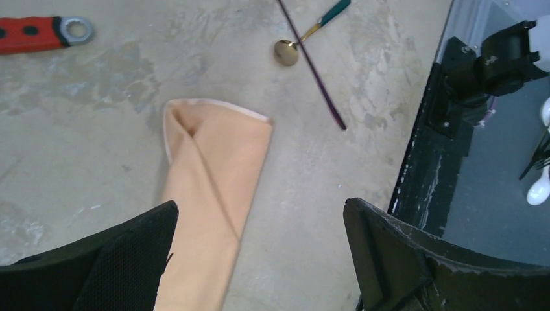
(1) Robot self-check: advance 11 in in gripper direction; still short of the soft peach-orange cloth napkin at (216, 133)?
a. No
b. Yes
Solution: a
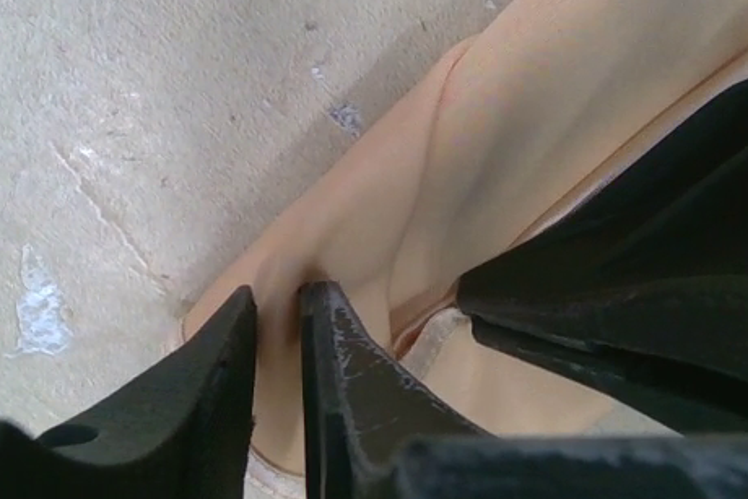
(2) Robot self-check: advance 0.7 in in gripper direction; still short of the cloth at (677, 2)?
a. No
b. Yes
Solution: b
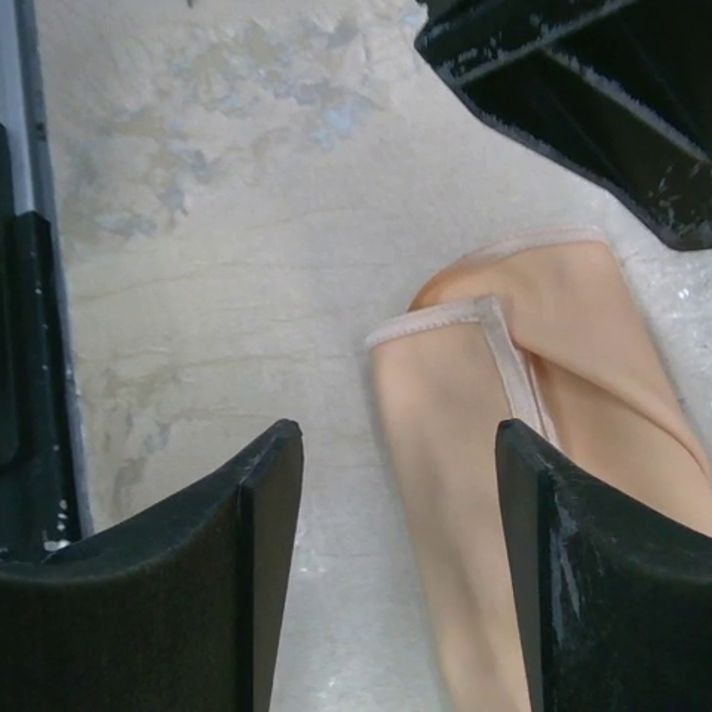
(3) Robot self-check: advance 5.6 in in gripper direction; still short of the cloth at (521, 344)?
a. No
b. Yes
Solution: a
